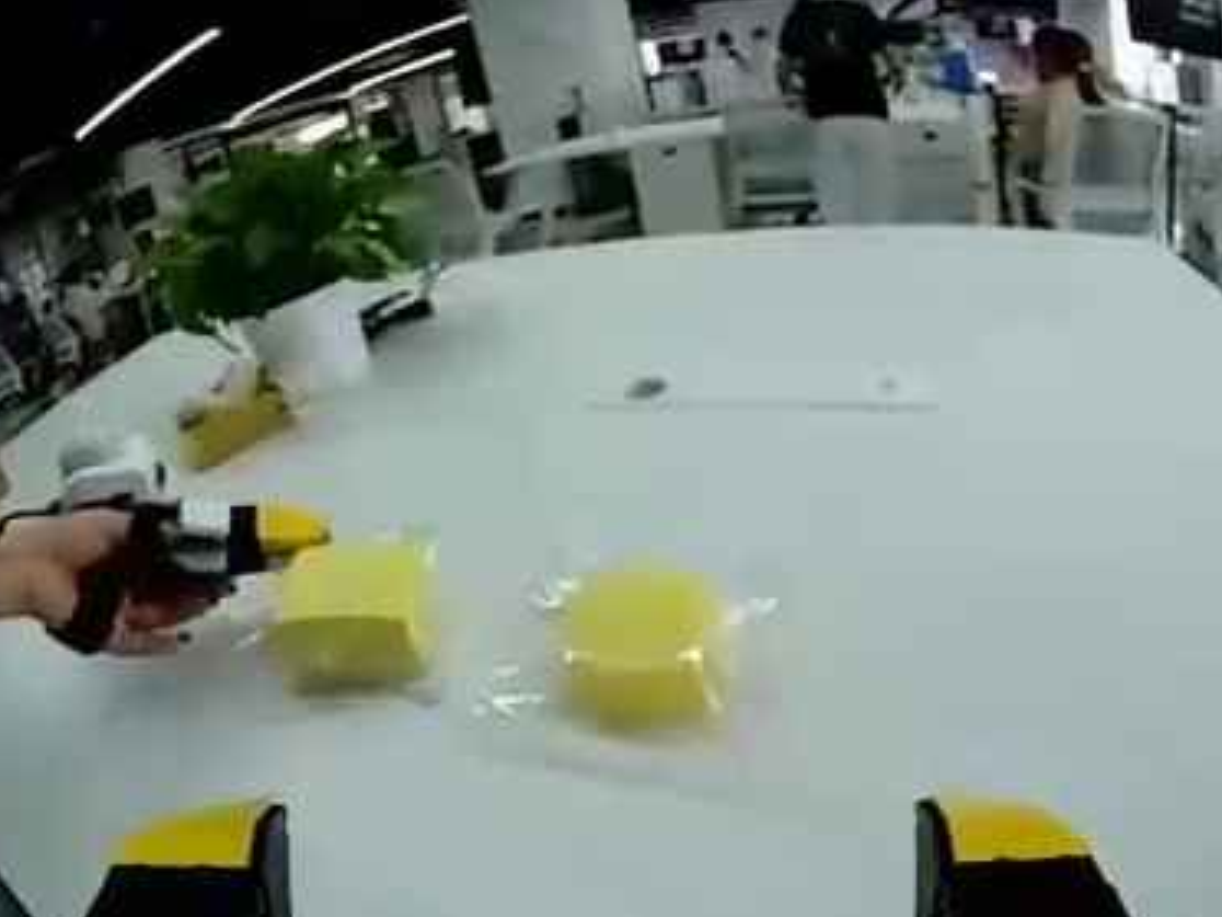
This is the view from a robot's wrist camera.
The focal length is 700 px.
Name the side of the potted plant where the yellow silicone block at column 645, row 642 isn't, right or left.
left
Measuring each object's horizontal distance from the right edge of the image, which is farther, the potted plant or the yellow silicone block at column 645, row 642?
the potted plant
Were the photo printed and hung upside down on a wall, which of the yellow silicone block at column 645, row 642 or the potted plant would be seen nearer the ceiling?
the yellow silicone block
